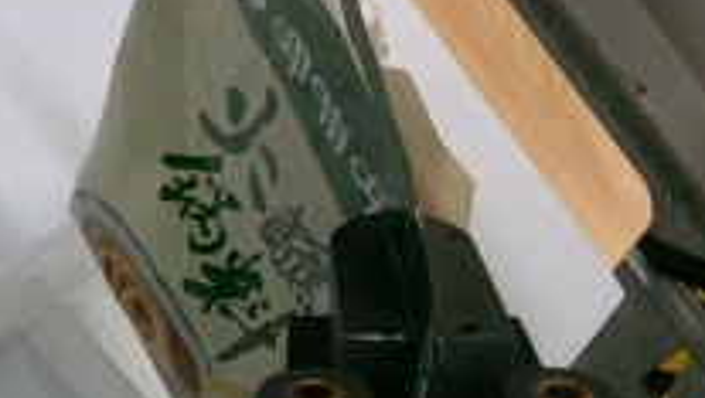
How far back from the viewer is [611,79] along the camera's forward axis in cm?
143.9

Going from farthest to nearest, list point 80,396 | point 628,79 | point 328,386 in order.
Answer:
point 628,79
point 80,396
point 328,386

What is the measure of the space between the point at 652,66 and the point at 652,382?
0.640m

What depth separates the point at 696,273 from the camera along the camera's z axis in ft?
4.160

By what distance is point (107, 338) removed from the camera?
27.9 centimetres

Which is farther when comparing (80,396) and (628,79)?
(628,79)

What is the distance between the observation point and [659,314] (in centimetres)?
131.2

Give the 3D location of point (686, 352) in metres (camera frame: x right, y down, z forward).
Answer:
(0.588, 0.272, 1.310)

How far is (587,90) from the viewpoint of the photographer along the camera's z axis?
55.17 inches

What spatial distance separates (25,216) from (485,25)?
0.297m

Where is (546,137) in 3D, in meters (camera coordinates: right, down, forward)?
(0.117, -0.037, 0.452)

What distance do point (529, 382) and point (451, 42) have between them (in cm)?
38.9

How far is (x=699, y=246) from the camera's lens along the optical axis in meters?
1.400

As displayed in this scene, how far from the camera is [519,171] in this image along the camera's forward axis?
1.335 ft

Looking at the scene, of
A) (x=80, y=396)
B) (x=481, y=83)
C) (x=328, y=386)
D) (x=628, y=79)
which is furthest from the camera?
(x=628, y=79)

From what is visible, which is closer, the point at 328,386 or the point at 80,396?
the point at 328,386

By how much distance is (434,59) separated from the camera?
15.92 inches

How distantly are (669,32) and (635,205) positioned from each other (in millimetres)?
1255

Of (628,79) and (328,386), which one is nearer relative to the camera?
(328,386)

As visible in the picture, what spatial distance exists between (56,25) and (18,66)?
1.02 inches

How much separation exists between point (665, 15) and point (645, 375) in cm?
78.2

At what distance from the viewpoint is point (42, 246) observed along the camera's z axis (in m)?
0.278

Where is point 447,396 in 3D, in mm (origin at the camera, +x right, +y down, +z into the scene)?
(10, 21, 78)
